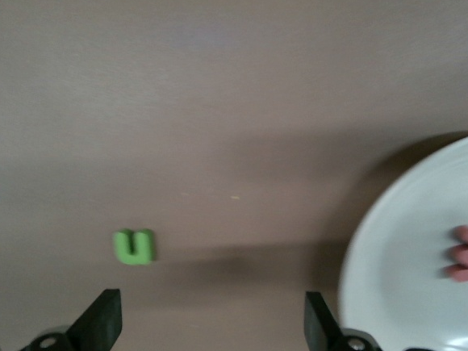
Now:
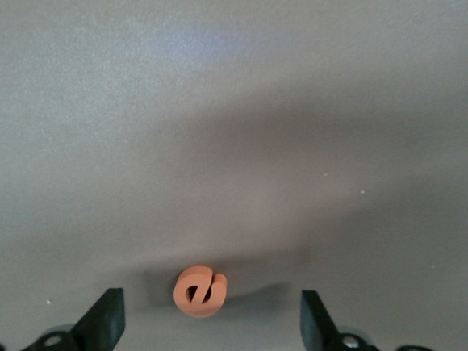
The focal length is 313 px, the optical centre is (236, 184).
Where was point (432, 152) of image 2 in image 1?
[237, 312]
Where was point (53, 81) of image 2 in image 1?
[12, 225]
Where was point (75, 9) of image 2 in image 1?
[31, 190]
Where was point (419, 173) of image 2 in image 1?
[229, 322]
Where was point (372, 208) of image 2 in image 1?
[198, 336]
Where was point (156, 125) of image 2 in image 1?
[70, 261]
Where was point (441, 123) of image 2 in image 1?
[243, 296]
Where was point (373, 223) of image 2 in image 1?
[199, 345]
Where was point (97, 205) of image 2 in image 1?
[28, 298]
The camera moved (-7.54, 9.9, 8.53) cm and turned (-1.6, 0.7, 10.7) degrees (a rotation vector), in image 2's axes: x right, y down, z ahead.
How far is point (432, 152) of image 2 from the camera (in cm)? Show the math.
Same point in image 1: (237, 312)
Lens distortion: small
Without the rotation = (237, 312) rotated by (1.6, -0.7, -10.7) degrees = (256, 300)
Parallax in x = 256 − 432 = -176 px
Pixels from centre = 256 − 236 = 20 px
Depth = (focal length × move right − pixels from centre × move ahead) / parallax = (313 × (-7.54) − 20 × 8.53) / (-176) = (-2360.02 − 170.6) / (-176) = -2530.62 / (-176) = 14.4 cm
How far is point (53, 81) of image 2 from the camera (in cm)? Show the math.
Same point in image 1: (12, 225)
Lens distortion: small
Without the rotation = (12, 225) rotated by (1.6, -0.7, -10.7) degrees = (18, 258)
Parallax in y = 258 − 81 = 177 px
Pixels from centre = 258 − 184 = 74 px
Depth = (focal length × move down − pixels from centre × move ahead) / parallax = (313 × 9.9 − 74 × 8.53) / 177 = (3098.7 − 631.22) / 177 = 2467.48 / 177 = 13.9 cm
